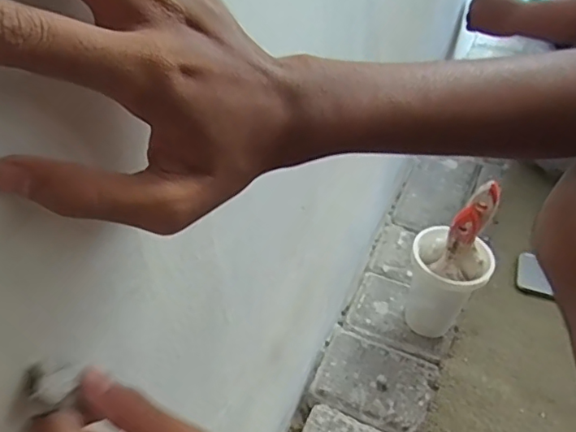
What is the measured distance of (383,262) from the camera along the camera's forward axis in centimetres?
80.9

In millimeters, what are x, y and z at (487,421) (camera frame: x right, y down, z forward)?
(223, 232, 630)

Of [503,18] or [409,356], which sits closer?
[409,356]

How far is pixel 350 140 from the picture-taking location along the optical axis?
249 millimetres

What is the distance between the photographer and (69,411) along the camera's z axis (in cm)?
22.3

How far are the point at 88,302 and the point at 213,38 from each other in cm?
12.6

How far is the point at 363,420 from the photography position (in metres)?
0.639

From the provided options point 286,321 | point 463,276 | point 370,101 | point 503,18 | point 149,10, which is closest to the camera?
point 149,10

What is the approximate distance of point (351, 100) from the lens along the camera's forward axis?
234mm

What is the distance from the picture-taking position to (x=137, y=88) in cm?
16.6

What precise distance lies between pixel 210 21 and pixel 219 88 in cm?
2.4

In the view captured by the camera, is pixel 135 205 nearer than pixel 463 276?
Yes

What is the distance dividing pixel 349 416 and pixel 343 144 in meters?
0.476

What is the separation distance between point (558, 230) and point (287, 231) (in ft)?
0.736

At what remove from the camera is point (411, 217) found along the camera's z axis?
2.885ft

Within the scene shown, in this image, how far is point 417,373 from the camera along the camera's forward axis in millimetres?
674

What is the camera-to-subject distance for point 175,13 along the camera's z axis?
0.176 meters

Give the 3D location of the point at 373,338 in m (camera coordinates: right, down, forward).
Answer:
(0.110, 0.158, 0.713)

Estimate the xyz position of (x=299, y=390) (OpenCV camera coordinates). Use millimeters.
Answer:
(13, 208, 649)

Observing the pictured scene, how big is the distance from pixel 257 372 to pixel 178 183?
329 millimetres

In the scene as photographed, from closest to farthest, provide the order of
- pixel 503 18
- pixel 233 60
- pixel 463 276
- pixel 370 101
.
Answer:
pixel 233 60 < pixel 370 101 < pixel 463 276 < pixel 503 18

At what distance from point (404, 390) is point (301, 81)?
519mm
